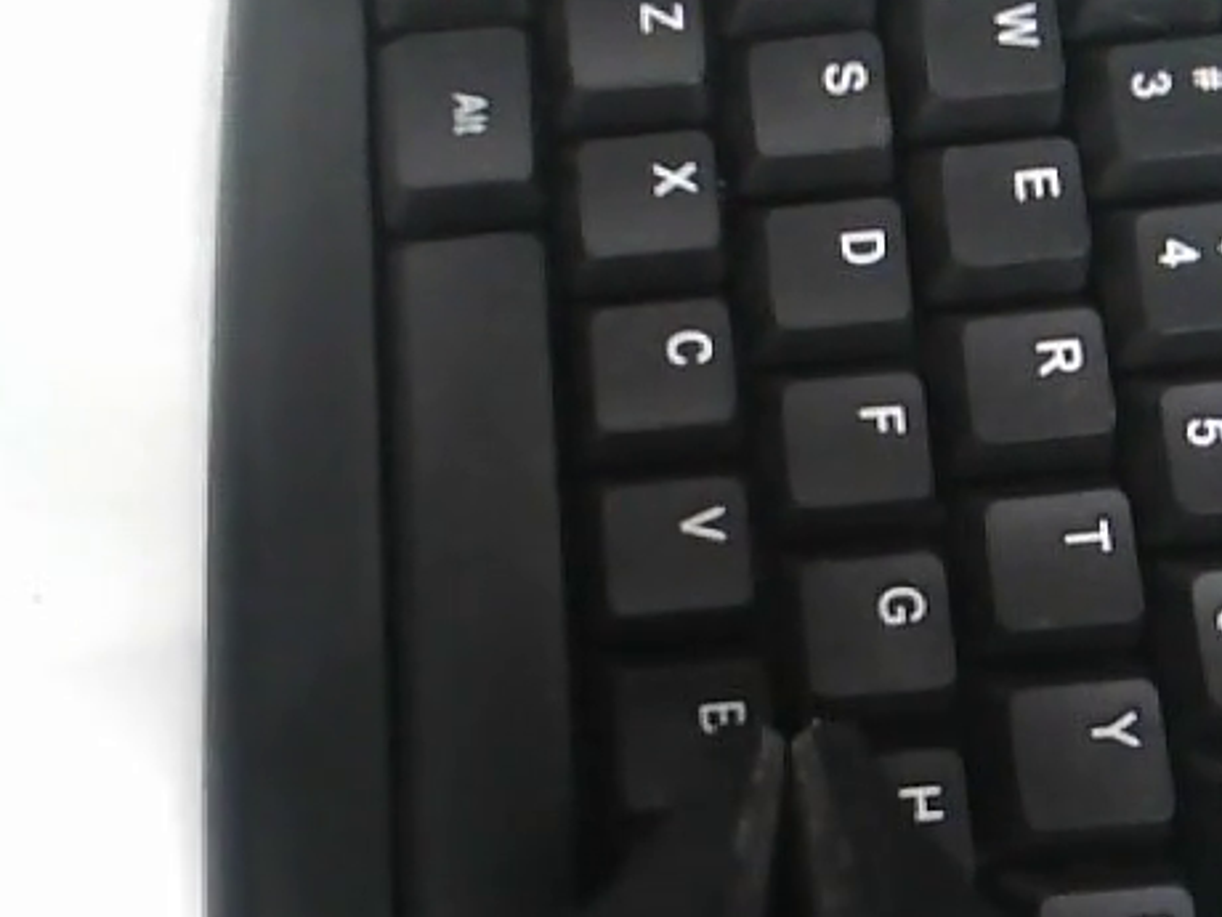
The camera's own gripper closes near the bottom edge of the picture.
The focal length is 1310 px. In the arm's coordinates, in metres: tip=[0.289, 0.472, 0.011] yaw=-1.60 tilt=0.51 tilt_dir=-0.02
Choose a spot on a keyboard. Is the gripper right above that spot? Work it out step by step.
Keyboard: at (1021, 357)
Where the gripper would land: (783, 884)
Error right in the picture: about 0.024 m
Error up in the picture: about 0.053 m
Picture right, in the arm's axes = (cos(yaw), sin(yaw)) = (cos(-1.60), sin(-1.60)) = (-0.029, -1.000)
Picture up, in the arm's axes = (-sin(yaw), cos(yaw)) = (1.000, -0.029)
Move = error right * picture right + error up * picture up = 0.024 * (-0.029, -1.000) + 0.053 * (1.000, -0.029) = (0.052, -0.026) m
New position = tip + move = (0.289, 0.472) + (0.052, -0.026) = (0.341, 0.446) m
Length of the move = sqrt(0.052^2 + (-0.026)^2) = 0.058 m
Lined up (within 0.02 m)? 0.058 >= 0.02, so no
